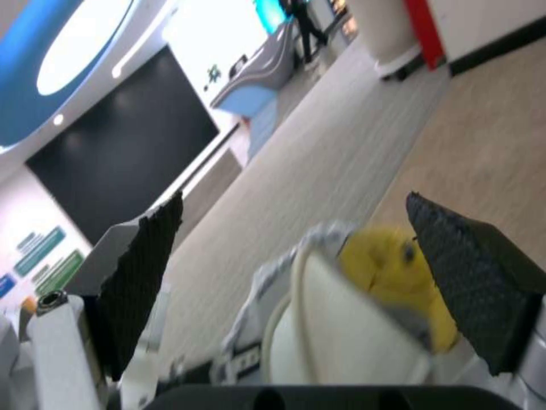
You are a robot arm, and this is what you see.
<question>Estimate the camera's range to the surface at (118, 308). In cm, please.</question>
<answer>Roughly 7.9 cm.</answer>
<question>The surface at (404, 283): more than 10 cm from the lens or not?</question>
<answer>Yes.</answer>
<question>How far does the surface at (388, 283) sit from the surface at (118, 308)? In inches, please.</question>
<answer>8.0 in or so.</answer>
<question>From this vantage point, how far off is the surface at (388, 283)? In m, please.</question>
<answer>Depth: 0.225 m.</answer>
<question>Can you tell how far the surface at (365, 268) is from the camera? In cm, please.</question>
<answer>Depth: 23.6 cm.</answer>
